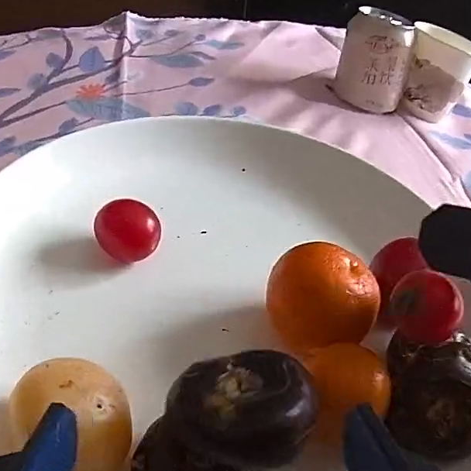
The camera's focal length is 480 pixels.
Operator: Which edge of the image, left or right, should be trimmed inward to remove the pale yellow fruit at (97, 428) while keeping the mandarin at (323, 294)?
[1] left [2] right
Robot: [1] left
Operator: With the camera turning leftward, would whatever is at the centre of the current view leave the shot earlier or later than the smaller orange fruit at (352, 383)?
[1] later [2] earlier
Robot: [1] later
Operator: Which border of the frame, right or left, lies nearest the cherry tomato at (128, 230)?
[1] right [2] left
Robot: [2] left
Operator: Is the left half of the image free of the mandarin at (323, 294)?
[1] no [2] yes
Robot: [2] yes
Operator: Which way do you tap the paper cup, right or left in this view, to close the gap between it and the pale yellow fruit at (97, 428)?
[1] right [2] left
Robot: [2] left
